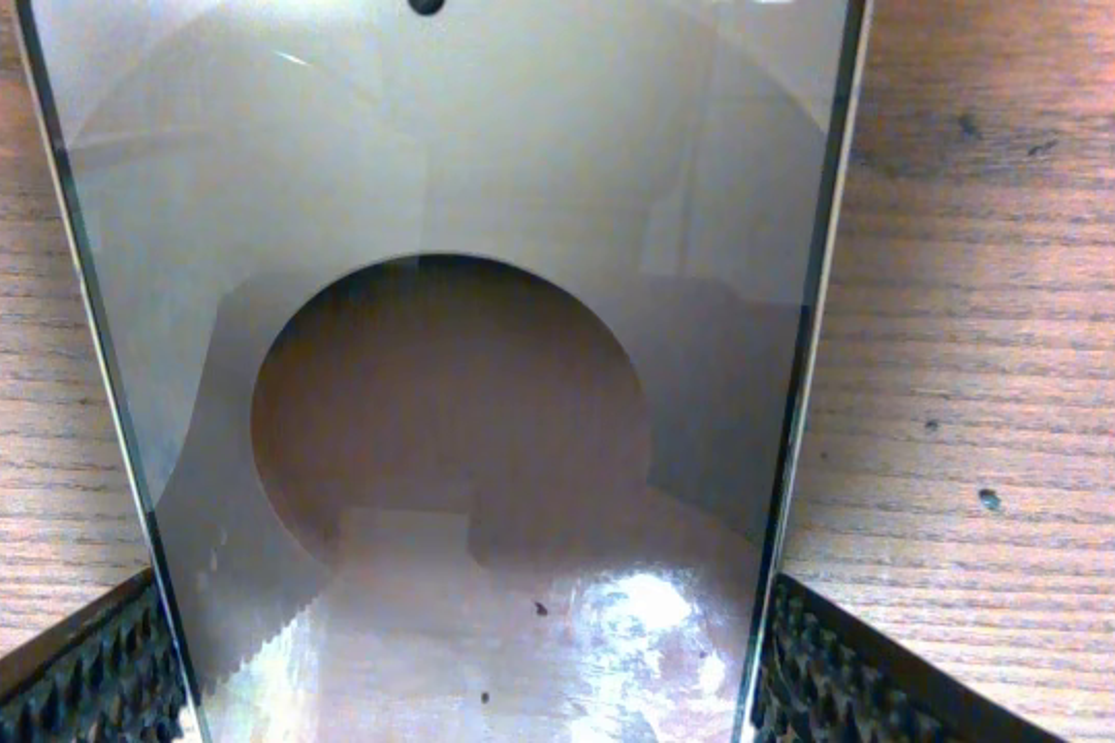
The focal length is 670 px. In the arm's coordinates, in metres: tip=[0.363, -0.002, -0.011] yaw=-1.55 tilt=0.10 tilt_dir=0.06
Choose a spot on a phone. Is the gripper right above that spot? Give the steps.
Phone: pixel (451, 215)
Where the gripper would land: (480, 609)
Offset right in the picture ≈ -0.003 m
Offset up in the picture ≈ 0.056 m
Picture right, in the arm's axes = (cos(yaw), sin(yaw)) = (cos(-1.55), sin(-1.55)) = (0.021, -1.000)
Picture up, in the arm's axes = (-sin(yaw), cos(yaw)) = (1.000, 0.021)
Move = offset right * picture right + offset up * picture up = -0.003 * (0.021, -1.000) + 0.056 * (1.000, 0.021) = (0.056, 0.004) m
Goal = tip + move = (0.363, -0.002) + (0.056, 0.004) = (0.419, 0.002) m
Distance to move = sqrt(0.056^2 + 0.004^2) = 0.056 m
Lined up (within 0.02 m)? 0.056 >= 0.02, so no
